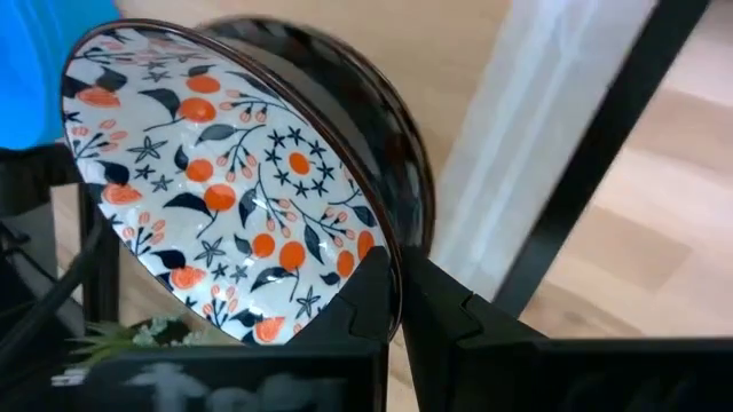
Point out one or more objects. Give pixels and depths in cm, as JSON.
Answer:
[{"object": "top bowl", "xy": [230, 172], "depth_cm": 15.8}]

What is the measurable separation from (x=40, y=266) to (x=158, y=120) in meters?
3.730

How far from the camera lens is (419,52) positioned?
1.002 ft

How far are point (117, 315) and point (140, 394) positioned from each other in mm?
776

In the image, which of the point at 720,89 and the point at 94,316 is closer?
the point at 720,89

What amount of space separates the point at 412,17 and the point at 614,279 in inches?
10.25

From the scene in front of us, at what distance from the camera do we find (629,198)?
0.265 metres

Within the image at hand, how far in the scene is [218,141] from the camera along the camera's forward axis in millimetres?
153

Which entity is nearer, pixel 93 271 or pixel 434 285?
pixel 434 285

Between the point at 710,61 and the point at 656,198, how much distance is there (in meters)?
0.090

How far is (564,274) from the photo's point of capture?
0.299m

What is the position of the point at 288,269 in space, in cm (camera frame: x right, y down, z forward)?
(-3.2, 2.7, 15.6)

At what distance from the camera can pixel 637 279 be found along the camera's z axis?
0.277 metres

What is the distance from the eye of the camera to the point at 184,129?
0.149 m

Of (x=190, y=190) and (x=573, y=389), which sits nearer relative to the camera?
(x=573, y=389)

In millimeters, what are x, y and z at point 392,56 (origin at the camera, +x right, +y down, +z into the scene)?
(23, -127, 316)

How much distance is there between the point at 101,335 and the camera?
49.9 cm

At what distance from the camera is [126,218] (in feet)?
0.495
